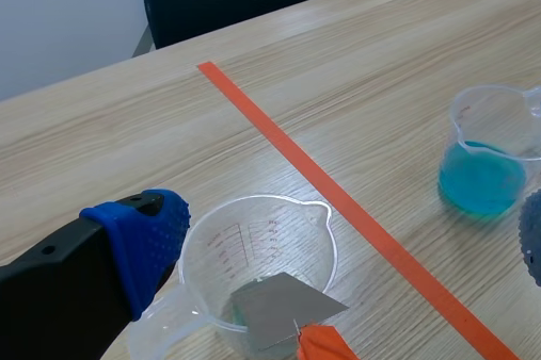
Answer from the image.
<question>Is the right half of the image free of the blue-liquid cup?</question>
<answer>no</answer>
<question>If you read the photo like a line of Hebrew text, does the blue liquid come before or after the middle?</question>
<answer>before</answer>
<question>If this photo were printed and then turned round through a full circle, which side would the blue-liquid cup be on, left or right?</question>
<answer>right</answer>
